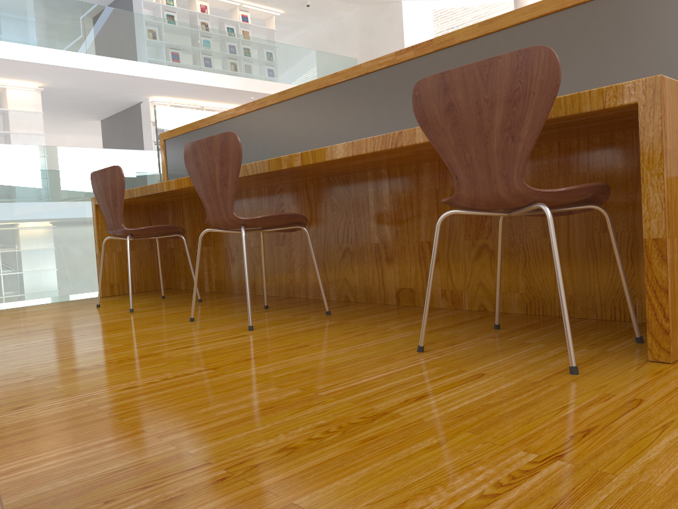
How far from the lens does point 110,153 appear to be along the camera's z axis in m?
8.54

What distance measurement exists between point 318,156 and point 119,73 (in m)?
7.58

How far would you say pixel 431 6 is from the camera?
11.0m

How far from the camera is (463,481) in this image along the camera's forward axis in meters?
0.75

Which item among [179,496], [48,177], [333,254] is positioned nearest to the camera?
[179,496]

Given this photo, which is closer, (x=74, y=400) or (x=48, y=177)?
(x=74, y=400)

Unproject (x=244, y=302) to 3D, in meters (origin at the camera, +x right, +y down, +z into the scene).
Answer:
(-0.45, 0.23, 2.83)

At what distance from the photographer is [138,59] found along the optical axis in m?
8.84

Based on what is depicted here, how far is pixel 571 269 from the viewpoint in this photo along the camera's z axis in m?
1.85

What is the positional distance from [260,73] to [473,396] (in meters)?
10.0

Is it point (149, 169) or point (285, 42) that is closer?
point (149, 169)

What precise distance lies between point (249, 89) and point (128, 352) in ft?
29.3

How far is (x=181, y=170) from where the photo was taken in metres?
3.72

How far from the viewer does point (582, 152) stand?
1799mm

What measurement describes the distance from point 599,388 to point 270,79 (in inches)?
399

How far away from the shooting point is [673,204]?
4.12 feet

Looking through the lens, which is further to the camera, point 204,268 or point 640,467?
point 204,268

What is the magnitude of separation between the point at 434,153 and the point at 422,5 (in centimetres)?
1028

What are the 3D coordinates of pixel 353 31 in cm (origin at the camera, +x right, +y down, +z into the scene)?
(30, -456, 1201)

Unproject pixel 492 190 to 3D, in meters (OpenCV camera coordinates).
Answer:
(0.36, -0.15, 1.37)

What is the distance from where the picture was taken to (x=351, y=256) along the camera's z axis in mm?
2579

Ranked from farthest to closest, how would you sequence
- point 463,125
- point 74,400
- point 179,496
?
point 463,125 > point 74,400 > point 179,496

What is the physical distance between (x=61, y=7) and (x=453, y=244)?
8.03 metres
